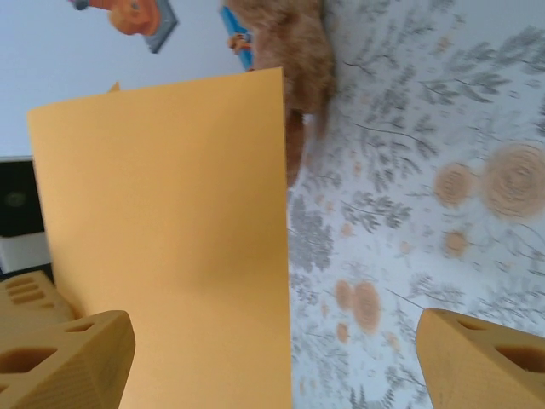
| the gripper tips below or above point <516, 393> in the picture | Above. |
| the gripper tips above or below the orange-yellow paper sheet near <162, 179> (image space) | Below. |
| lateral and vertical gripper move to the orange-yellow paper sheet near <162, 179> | Left 39 millimetres; up 28 millimetres. |
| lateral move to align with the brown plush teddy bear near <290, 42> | Right 18 millimetres. |
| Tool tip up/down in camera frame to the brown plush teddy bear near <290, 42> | Up. |
